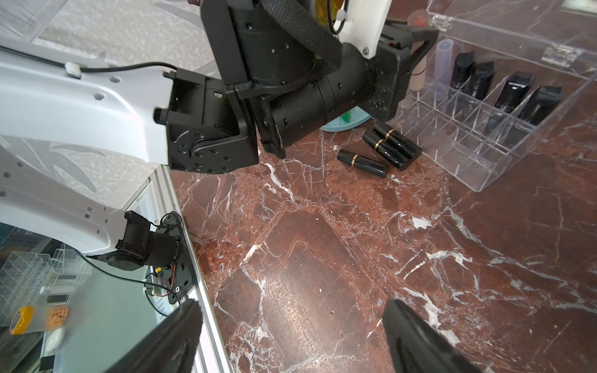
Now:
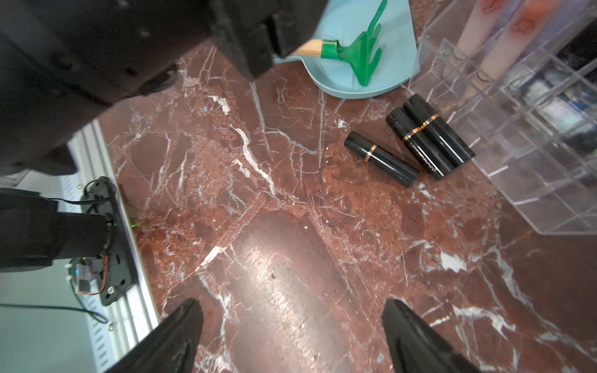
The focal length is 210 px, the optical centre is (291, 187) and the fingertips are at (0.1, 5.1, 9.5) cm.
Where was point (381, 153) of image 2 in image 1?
[361, 158]
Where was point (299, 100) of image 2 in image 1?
[306, 138]
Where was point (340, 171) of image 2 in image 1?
[337, 177]
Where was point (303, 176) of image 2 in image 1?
[312, 185]
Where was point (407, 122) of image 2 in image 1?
[375, 137]
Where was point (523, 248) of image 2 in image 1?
[467, 203]
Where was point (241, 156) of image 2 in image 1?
[269, 180]
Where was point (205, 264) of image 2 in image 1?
[246, 260]
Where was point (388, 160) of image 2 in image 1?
[366, 162]
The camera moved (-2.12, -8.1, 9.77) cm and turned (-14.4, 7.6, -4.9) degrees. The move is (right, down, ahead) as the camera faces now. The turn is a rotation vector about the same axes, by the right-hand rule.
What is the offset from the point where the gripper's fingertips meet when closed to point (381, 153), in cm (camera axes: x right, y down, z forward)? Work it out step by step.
Same point in image 1: (361, 158)
Lens distortion: small
Without the rotation = (361, 158) rotated by (14.4, -7.6, 4.9) degrees = (339, 108)
Shift in y = 108 - 153 = -45 px
Pixels from centre = 108 - 187 = -79 px
Depth = (focal length * move down - pixels from centre * move ahead) / shift = (210 * (-8.1) - (-79) * 9.77) / (-45) = (-1701 - (-771.83)) / (-45) = -929.17 / (-45) = 20.6 cm
Right of the camera = (x - centre x) * depth / focal length = (381 - 291) * 20.6 / 210 = 8.8 cm
Down from the camera = (y - centre y) * depth / focal length = (153 - 187) * 20.6 / 210 = -3.3 cm
From the fingertips = (right, down, depth) - fingertips = (8.8, -3.3, 20.6) - (0.1, 5.1, 9.5) = (8.7, -8.4, 11.1) cm
Between the fingers? no
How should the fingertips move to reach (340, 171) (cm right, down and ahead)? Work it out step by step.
Same point in image 1: (337, 177)
Lens distortion: small
Without the rotation = (337, 177) rotated by (14.4, -7.6, 4.9) degrees = (313, 126)
Shift in y = 126 - 171 = -45 px
Pixels from centre = 126 - 187 = -61 px
Depth = (focal length * move down - pixels from centre * move ahead) / shift = (210 * (-8.1) - (-61) * 9.77) / (-45) = (-1701 - (-595.97)) / (-45) = -1105.03 / (-45) = 24.6 cm
Right of the camera = (x - centre x) * depth / focal length = (340 - 291) * 24.6 / 210 = 5.7 cm
Down from the camera = (y - centre y) * depth / focal length = (171 - 187) * 24.6 / 210 = -1.9 cm
From the fingertips = (right, down, depth) - fingertips = (5.7, -1.9, 24.6) - (0.1, 5.1, 9.5) = (5.6, -7.0, 15.1) cm
Between the fingers? no
